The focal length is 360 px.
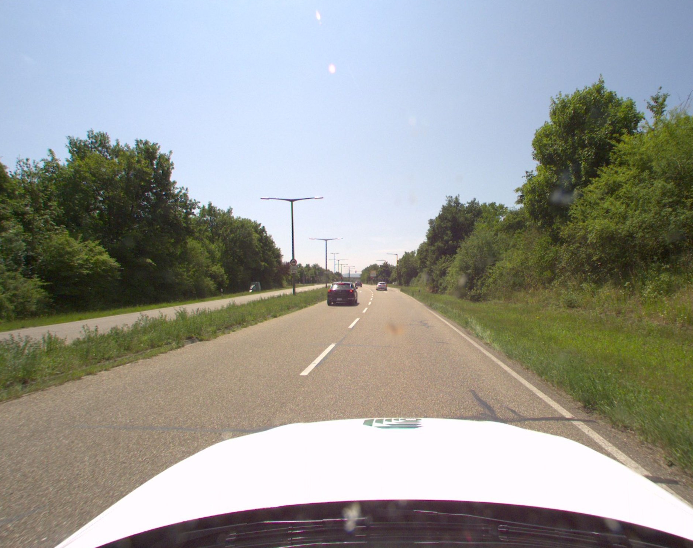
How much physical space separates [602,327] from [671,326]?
189 cm

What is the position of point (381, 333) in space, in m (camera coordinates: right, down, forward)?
(1.10, 1.77, 10.64)

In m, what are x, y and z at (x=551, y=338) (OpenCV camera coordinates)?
(5.11, 1.59, 8.33)

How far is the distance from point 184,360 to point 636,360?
28.7ft

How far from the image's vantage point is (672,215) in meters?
12.5

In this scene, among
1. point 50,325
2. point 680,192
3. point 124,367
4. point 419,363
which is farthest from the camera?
point 50,325

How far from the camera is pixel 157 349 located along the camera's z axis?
844cm

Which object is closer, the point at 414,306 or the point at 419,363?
the point at 419,363

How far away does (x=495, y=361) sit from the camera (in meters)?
6.58

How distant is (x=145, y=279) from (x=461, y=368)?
32597 millimetres

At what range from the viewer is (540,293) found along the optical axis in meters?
18.9

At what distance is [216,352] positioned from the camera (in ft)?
27.9

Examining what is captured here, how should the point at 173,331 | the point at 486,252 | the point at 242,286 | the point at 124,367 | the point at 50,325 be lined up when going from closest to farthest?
the point at 124,367, the point at 173,331, the point at 50,325, the point at 486,252, the point at 242,286

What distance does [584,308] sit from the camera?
13.8 m

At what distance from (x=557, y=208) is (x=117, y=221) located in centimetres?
3301

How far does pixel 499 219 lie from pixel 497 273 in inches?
749

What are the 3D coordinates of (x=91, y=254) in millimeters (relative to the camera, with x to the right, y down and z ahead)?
(-16706, -1245, 25960)

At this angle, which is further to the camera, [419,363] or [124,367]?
[124,367]

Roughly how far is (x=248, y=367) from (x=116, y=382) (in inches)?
77.4

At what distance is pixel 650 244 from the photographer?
479 inches

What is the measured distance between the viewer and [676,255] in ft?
41.3

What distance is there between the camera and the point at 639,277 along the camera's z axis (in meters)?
12.7
